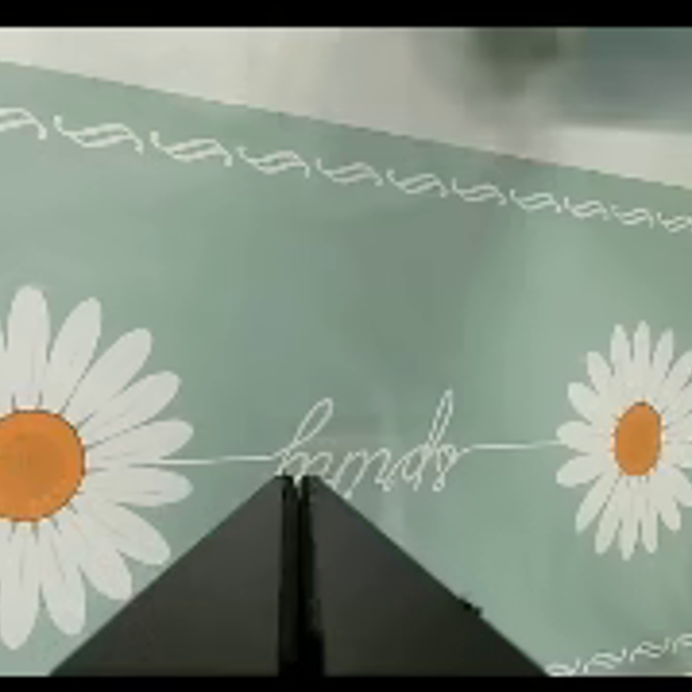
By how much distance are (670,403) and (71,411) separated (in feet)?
1.07

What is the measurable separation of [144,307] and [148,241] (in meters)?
0.02

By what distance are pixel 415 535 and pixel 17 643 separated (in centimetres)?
17.1

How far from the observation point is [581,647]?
46.7 cm

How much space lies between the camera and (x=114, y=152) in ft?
1.04

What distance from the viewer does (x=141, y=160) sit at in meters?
0.32

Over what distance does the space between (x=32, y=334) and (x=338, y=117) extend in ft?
0.49

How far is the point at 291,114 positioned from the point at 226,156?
3.4cm

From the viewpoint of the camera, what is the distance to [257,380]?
0.35 meters

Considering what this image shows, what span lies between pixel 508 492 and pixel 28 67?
274 mm

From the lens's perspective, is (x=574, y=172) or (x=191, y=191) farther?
(x=574, y=172)

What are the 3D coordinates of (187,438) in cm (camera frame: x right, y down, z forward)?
(-5.8, 3.4, 33.6)

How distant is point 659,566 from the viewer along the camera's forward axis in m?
0.50

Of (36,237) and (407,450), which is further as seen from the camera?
(407,450)

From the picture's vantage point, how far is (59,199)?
0.31 m

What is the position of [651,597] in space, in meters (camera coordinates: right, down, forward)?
(0.163, 0.134, 0.499)

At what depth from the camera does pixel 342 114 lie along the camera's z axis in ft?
1.22

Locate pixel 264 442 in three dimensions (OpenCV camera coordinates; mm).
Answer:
(-31, 37, 356)

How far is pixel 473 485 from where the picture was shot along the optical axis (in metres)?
0.42

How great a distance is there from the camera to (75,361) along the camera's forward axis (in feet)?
1.02

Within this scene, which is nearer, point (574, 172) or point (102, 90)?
point (102, 90)
